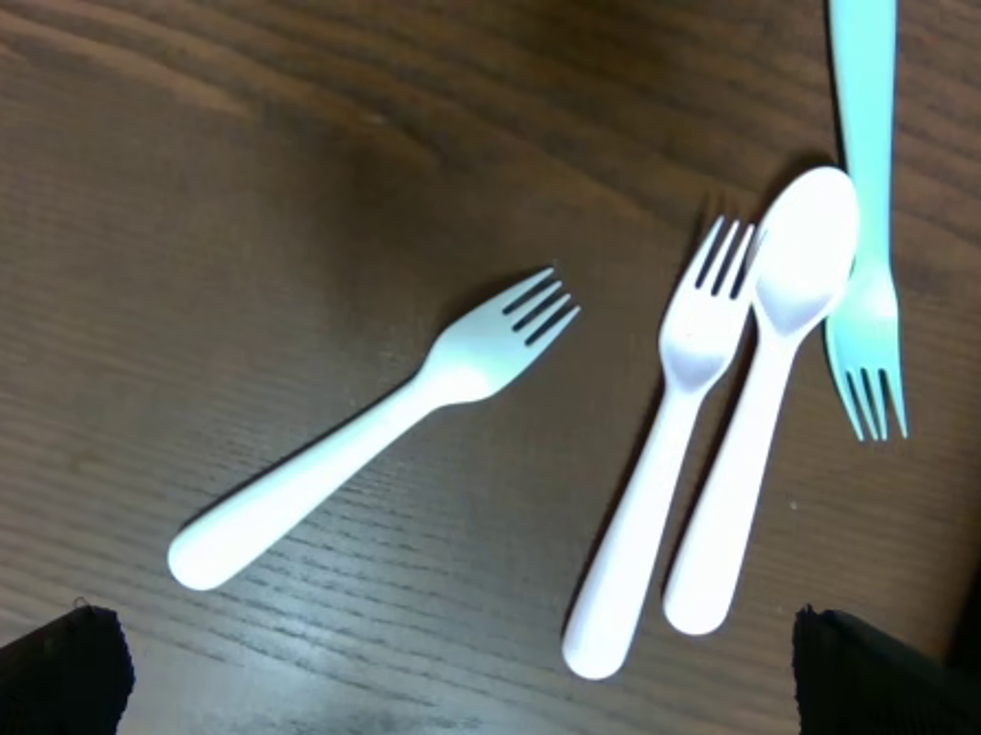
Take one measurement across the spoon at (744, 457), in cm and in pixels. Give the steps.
Actual size ≈ 16.2 cm
Opposite edges: (694, 635), (828, 167)
Size in pixels = sqrt((828 - 694)^2 + (635 - 167)^2) = 487 px
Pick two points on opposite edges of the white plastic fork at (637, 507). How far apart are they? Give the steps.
Actual size ≈ 16.2 cm
Opposite edges: (578, 675), (739, 224)
Size in pixels = sqrt((739 - 578)^2 + (675 - 224)^2) = 479 px
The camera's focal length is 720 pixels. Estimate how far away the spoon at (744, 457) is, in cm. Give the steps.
Distance = focal length * actual size / size in pixels = 720 * 16.2 / 487 = 24.0 cm
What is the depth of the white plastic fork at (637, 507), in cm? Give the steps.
Distance = focal length * actual size / size in pixels = 720 * 16.2 / 479 = 24.4 cm
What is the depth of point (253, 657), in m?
0.24
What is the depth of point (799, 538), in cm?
25.0
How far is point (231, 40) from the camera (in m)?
0.22
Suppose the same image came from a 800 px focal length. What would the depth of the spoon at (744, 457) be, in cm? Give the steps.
Distance = focal length * actual size / size in pixels = 800 * 16.2 / 487 = 26.6 cm
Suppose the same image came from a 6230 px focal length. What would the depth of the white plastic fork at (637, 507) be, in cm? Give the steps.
Distance = focal length * actual size / size in pixels = 6230 * 16.2 / 479 = 210.7 cm
